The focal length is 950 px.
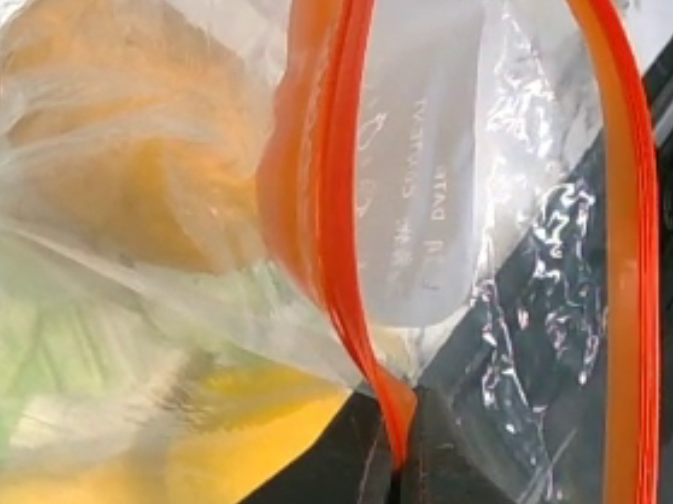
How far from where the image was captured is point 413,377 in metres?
0.425

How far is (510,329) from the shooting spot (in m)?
0.455

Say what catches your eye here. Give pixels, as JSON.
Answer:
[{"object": "zipper", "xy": [319, 37]}]

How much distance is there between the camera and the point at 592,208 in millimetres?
485

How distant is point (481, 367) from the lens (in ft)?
1.462

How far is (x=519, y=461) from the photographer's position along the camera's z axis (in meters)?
0.455

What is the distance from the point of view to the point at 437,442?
0.111 m

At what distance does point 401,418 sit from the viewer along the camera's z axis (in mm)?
122

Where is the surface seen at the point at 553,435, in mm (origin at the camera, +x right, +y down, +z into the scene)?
(110, 93, 466)

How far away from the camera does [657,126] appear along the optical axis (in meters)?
0.525
